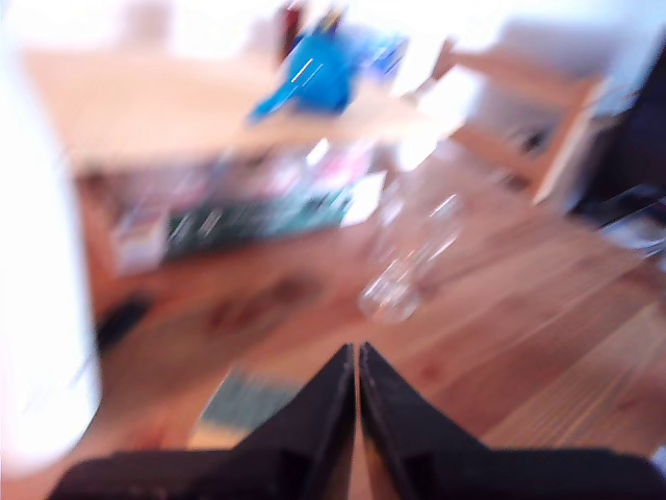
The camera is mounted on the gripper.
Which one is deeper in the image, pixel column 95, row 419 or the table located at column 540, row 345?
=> table located at column 540, row 345
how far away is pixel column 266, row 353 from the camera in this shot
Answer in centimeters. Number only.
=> 41.9
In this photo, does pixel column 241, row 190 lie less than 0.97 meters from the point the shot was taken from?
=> yes
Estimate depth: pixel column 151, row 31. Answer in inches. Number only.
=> 27.9
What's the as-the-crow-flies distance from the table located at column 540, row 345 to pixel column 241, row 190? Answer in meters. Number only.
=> 0.348
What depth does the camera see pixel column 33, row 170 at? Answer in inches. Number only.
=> 8.7
